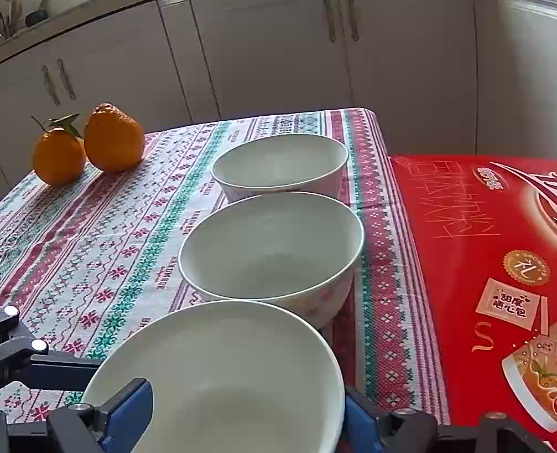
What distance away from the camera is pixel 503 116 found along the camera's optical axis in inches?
36.79

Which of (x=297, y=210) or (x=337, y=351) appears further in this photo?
(x=297, y=210)

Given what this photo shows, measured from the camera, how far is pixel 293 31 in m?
1.02

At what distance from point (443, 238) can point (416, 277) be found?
0.07 m

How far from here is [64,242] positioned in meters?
0.39

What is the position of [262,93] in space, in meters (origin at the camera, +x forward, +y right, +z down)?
(1.125, -0.040, -0.376)

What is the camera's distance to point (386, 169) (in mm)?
404

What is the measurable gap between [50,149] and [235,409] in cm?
48.9

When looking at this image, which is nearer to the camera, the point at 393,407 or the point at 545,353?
the point at 393,407

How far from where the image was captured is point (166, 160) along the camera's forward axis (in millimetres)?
520

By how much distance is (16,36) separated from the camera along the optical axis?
3.178 feet

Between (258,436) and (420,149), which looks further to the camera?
(420,149)

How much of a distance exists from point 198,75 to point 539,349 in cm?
108.1

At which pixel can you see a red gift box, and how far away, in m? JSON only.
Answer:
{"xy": [550, 296], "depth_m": 0.249}

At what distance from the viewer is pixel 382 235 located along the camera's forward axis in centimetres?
30.7

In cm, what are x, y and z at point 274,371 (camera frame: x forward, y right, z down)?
(15.4, -0.1, 5.6)

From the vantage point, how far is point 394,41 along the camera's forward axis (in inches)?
40.00

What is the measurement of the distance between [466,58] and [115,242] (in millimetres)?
1068
